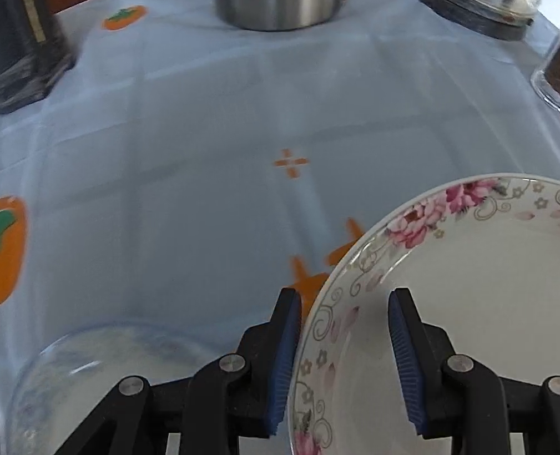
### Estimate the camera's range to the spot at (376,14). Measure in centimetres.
28.6 cm

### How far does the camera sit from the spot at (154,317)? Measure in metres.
0.166 m

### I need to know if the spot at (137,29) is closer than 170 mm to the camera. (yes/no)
no

